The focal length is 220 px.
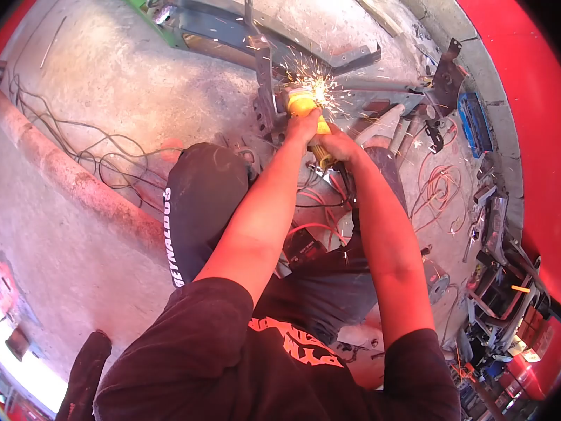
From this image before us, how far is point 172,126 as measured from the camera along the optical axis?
632mm

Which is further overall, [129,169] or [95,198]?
[129,169]

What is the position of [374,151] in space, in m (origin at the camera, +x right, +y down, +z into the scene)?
(0.342, -0.217, 0.708)

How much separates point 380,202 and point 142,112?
0.778 meters

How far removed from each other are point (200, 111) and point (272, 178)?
49.1 cm

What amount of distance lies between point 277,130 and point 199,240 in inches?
15.71

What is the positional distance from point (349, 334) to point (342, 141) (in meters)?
0.746

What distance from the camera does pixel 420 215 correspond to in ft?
3.151

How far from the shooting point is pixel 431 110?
0.628 m

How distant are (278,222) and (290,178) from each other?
8.9 cm

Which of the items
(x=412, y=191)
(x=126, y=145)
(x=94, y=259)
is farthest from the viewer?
(x=412, y=191)

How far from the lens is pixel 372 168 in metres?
0.356

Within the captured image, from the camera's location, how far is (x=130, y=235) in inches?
18.39

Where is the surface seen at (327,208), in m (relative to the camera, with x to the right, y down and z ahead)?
(0.183, -0.010, 0.826)

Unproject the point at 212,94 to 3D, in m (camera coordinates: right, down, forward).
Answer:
(-0.228, -0.403, 0.634)

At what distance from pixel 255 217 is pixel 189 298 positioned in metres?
0.140

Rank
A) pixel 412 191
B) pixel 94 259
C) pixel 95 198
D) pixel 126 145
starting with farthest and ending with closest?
pixel 412 191 > pixel 94 259 > pixel 126 145 > pixel 95 198

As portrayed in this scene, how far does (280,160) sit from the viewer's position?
372 mm

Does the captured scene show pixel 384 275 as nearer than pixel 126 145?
Yes

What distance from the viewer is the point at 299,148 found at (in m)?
0.402

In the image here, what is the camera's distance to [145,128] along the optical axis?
0.611 metres

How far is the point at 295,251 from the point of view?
741 mm

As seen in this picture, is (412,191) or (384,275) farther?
(412,191)
